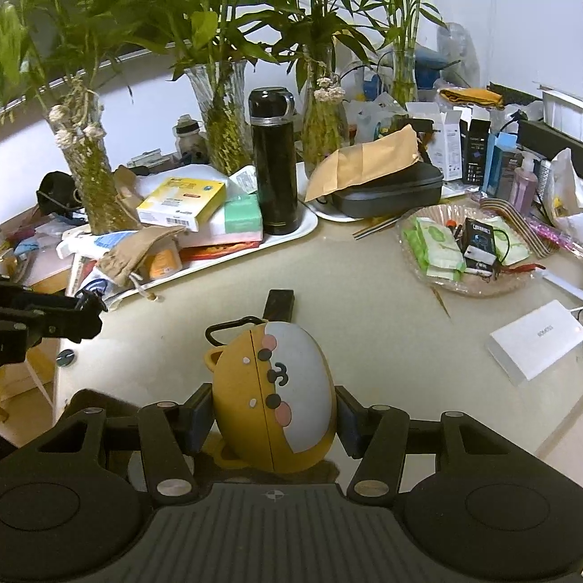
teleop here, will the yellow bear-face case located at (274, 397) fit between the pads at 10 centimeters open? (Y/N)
Y.
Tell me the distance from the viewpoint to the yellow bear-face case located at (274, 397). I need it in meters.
0.112 meters.
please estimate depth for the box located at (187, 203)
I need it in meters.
0.472 meters.
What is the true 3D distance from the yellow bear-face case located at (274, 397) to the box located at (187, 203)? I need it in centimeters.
42.7 centimeters.
